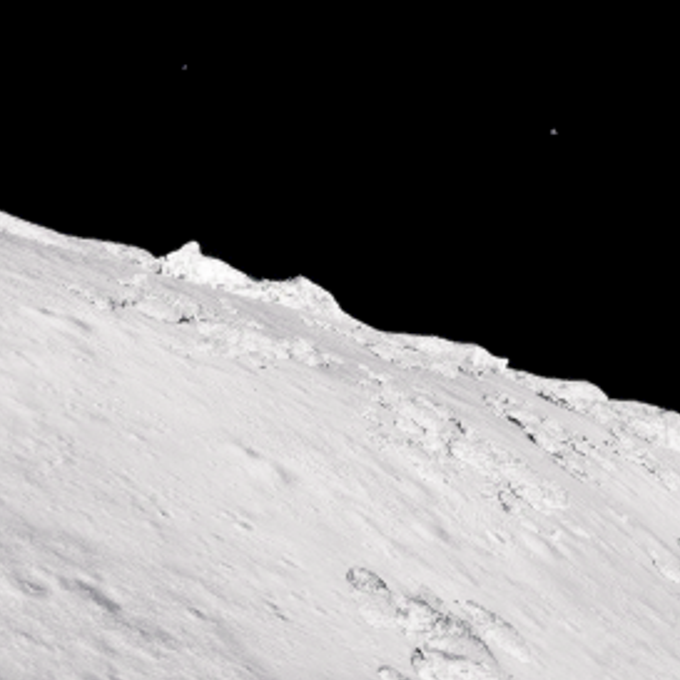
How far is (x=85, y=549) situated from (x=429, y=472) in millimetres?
12905

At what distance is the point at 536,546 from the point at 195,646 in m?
13.9

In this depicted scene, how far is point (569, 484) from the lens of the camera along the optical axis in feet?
103

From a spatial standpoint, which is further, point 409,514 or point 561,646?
point 409,514

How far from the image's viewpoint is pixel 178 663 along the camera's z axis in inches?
487

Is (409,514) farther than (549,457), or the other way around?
(549,457)

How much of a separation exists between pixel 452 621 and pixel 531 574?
236 inches

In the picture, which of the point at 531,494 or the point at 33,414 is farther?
the point at 531,494

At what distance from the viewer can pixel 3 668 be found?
1069cm

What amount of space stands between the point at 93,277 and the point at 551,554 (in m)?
19.9

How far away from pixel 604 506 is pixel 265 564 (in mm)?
18805

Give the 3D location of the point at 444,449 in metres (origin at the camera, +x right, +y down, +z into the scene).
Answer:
(3.74, 3.83, 27.18)

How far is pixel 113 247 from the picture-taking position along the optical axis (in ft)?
139

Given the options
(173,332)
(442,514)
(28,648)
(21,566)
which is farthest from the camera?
(173,332)

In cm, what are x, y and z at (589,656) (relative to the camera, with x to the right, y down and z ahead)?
(618, 779, 1903)

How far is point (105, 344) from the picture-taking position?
2512 centimetres

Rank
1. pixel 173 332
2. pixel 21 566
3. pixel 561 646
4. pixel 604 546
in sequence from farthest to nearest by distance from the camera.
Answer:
pixel 173 332
pixel 604 546
pixel 561 646
pixel 21 566

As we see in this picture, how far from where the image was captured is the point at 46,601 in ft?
41.2

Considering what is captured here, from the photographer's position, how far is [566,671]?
17.9 m

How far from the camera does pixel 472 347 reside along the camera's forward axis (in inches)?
2215

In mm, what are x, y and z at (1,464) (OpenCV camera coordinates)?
(-6393, 2430, 16267)

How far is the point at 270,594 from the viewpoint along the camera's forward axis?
15.7 metres

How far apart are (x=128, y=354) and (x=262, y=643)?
42.9 feet
